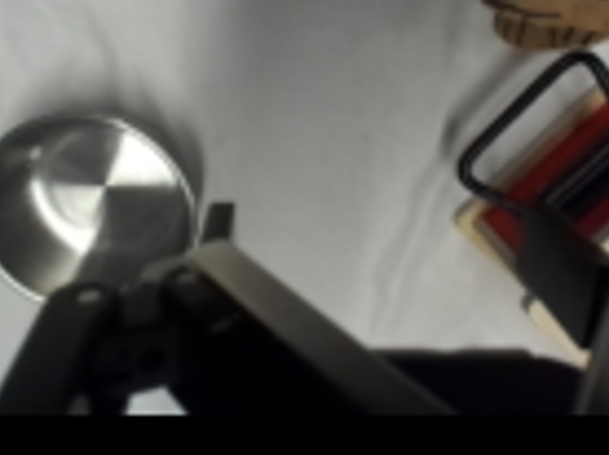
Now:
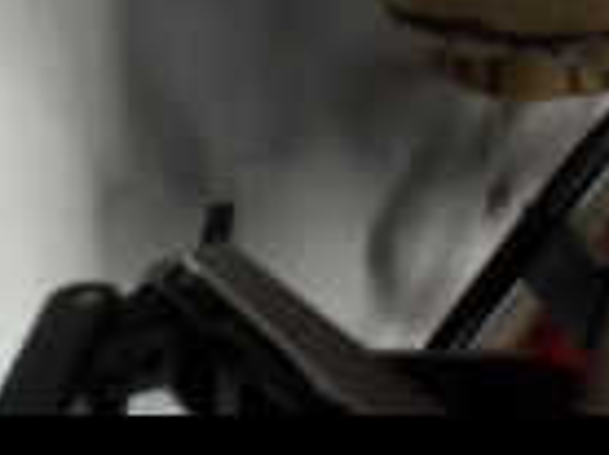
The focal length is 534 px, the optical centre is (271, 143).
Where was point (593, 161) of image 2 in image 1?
[543, 73]
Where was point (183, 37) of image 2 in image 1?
[375, 0]
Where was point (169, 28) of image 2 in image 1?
out of view
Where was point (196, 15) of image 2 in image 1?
out of view
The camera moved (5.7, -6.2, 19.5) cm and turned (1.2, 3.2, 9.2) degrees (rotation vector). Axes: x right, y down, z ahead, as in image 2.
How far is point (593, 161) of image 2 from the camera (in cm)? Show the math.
Same point in image 1: (543, 73)
Lens distortion: small
Without the rotation = (543, 73) rotated by (-1.2, -3.2, -9.2) degrees = (493, 47)
Parallax in y = 47 - 161 = -114 px
Pixels from centre = 47 - 143 = -96 px
Depth = (focal length * move down - pixels from centre * move ahead) / parallax = (534 * (-6.2) - (-96) * 19.5) / (-114) = (-3310.8 - (-1872)) / (-114) = -1438.8 / (-114) = 12.6 cm
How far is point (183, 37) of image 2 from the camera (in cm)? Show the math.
Same point in image 1: (375, 0)
Lens distortion: small
Without the rotation = (375, 0) rotated by (-1.2, -3.2, -9.2) degrees = (321, 1)
Parallax in x = 321 - 183 = 138 px
Pixels from centre = 321 - 271 = 50 px
Depth = (focal length * move right - pixels from centre * move ahead) / parallax = (534 * 5.7 - 50 * 19.5) / 138 = (3043.8 - 975) / 138 = 2068.8 / 138 = 15.0 cm
